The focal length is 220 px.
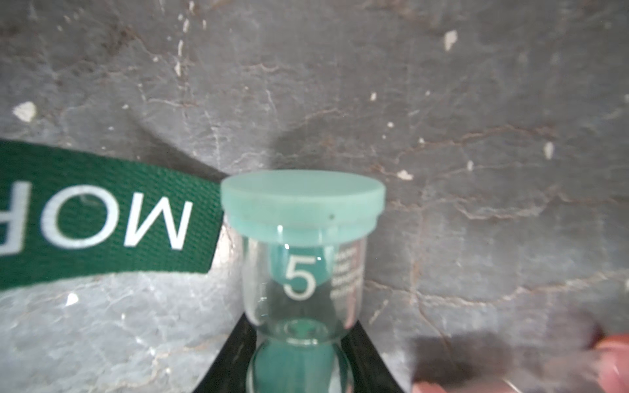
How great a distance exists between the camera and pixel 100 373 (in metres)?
0.10

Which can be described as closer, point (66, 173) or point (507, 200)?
point (66, 173)

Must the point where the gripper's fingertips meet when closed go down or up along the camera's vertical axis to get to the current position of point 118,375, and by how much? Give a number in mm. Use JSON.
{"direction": "down", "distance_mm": 28}

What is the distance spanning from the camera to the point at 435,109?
8.4 cm

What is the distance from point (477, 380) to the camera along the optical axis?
0.364ft

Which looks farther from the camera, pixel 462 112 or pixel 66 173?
pixel 462 112

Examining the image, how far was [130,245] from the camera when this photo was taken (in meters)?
0.08

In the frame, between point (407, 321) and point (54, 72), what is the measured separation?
0.17 m

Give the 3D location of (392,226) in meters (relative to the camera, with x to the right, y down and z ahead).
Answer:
(0.037, 0.012, 0.093)

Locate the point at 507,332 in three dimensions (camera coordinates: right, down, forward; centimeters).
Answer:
(9.9, 6.1, 10.6)

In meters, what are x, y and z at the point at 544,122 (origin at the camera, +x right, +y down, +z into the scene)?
(0.095, -0.027, 0.087)

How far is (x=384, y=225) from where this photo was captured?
9.3 cm

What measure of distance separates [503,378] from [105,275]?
19.4 cm

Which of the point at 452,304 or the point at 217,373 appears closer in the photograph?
the point at 217,373

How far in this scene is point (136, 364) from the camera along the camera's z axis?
0.10 meters

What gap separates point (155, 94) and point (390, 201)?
0.10 meters

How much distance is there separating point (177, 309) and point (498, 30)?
16.4cm

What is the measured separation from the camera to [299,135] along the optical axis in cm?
8.5

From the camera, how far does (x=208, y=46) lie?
0.08 meters

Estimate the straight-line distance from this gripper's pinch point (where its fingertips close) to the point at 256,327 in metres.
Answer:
0.03

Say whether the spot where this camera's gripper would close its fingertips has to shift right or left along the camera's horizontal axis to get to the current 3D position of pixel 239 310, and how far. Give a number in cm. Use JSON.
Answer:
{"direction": "left", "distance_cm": 3.0}

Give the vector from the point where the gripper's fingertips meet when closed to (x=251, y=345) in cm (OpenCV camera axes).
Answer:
(-2.0, 0.1, -1.3)

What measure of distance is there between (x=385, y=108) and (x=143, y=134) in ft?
0.30

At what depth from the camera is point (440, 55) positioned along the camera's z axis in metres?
0.08

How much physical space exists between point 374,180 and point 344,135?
0.068 ft
